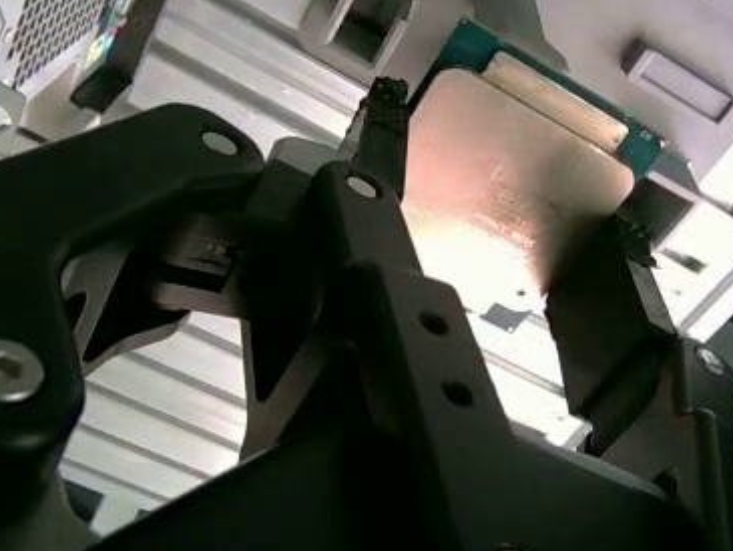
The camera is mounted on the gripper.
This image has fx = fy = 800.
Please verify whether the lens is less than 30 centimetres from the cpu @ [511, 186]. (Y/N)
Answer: Y
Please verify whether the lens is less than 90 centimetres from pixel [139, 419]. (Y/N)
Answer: Y
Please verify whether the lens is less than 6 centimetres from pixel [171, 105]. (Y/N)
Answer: N
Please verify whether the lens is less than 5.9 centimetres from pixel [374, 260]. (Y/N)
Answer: N
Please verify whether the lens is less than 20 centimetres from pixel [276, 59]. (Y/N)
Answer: N
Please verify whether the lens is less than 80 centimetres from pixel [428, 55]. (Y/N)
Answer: Y
